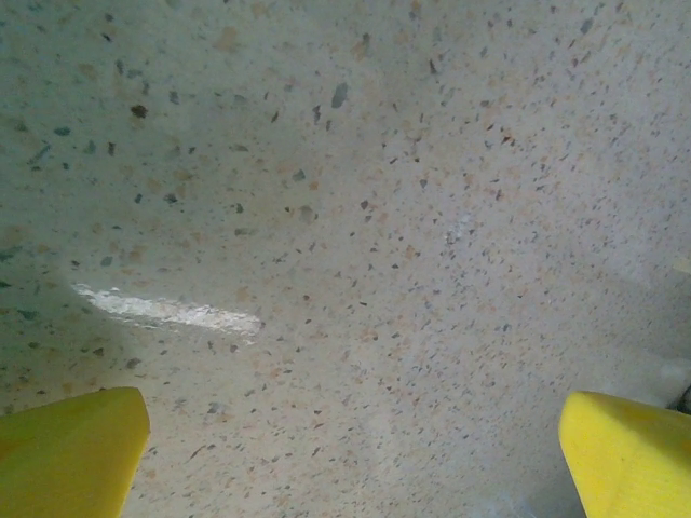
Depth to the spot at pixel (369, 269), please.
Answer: 12.4 centimeters
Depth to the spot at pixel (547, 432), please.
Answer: 29.6 centimeters
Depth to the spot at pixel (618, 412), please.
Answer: 7.7 centimeters
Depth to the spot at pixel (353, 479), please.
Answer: 18.0 centimeters
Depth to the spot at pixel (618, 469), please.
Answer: 7.5 centimeters
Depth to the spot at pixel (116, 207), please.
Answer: 8.0 centimeters
